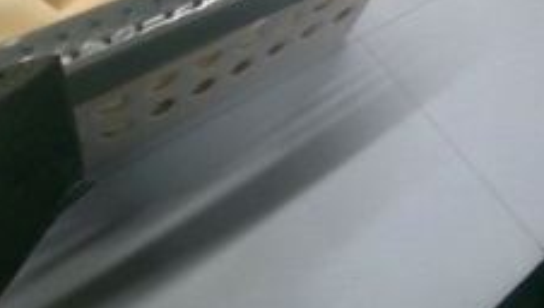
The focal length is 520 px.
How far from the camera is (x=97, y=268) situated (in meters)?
0.16

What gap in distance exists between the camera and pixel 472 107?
8.08 inches

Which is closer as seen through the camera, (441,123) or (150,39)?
(150,39)

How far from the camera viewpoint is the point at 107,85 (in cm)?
10.1

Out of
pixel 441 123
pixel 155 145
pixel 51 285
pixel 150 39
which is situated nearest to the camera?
pixel 150 39

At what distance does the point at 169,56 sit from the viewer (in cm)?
10.6

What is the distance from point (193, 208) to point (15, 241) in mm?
98

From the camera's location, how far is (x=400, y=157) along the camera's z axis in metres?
0.19

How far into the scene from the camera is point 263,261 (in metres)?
0.17

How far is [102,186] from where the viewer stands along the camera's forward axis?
0.553 ft

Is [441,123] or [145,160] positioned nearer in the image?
[145,160]

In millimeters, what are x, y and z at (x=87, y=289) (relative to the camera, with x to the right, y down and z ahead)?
(-53, 39, 155)

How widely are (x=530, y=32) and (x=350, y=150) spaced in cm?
11.0

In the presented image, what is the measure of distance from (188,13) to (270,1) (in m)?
0.02

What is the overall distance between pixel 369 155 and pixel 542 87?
89mm

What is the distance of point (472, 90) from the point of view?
209 millimetres

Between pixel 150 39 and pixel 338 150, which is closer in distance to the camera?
pixel 150 39

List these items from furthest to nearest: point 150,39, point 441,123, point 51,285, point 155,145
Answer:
point 441,123
point 155,145
point 51,285
point 150,39

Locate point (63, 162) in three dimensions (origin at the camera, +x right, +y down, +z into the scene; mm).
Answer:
(-31, 1, 80)

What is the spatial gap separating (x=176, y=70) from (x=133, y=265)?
6.1 cm

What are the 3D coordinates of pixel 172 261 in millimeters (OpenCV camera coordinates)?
(-30, 32, 162)

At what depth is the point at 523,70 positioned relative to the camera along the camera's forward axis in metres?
0.22

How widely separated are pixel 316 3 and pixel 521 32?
120 mm
